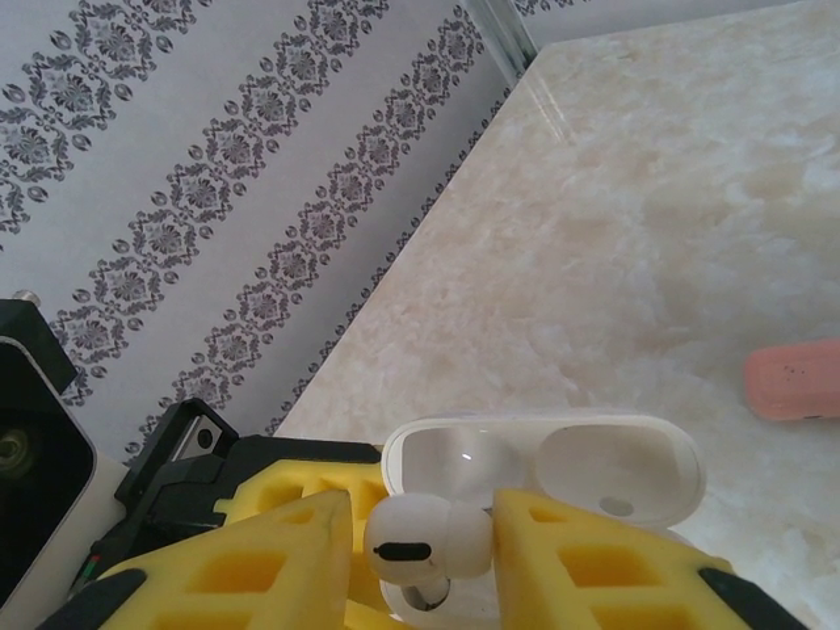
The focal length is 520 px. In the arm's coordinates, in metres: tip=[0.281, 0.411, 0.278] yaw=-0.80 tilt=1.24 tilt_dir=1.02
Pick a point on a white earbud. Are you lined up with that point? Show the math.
White earbud: at (435, 541)
Spot straight below the gripper: (423, 515)
Offset right in the image ≈ 0.006 m
Offset up in the image ≈ -0.008 m
Image right, in the arm's axes = (cos(yaw), sin(yaw)) = (cos(-0.80), sin(-0.80)) = (0.697, -0.717)
Image up, in the arm's axes = (-sin(yaw), cos(yaw)) = (0.717, 0.697)
Move = offset right × image right + offset up × image up = 0.006 × (0.697, -0.717) + (-0.008) × (0.717, 0.697) = (-0.002, -0.010) m
New position = tip + move = (0.281, 0.411) + (-0.002, -0.010) = (0.279, 0.401) m
Length of the move = √((-0.002)² + (-0.010)²) = 0.010 m
Lined up (within 0.02 m)? 0.010 < 0.02, so yes
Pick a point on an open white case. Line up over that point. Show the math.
Open white case: at (544, 466)
Spot straight below the gripper: (423, 515)
Offset right in the image ≈ 0.020 m
Offset up in the image ≈ 0.007 m
Image right, in the arm's axes = (cos(yaw), sin(yaw)) = (cos(-0.80), sin(-0.80)) = (0.697, -0.717)
Image up, in the arm's axes = (-sin(yaw), cos(yaw)) = (0.717, 0.697)
Move = offset right × image right + offset up × image up = 0.020 × (0.697, -0.717) + 0.007 × (0.717, 0.697) = (0.019, -0.009) m
New position = tip + move = (0.281, 0.411) + (0.019, -0.009) = (0.300, 0.402) m
Length of the move = √(0.019² + (-0.009)²) = 0.021 m
Lined up already (within 0.02 m)? 0.021 ≥ 0.02, so no
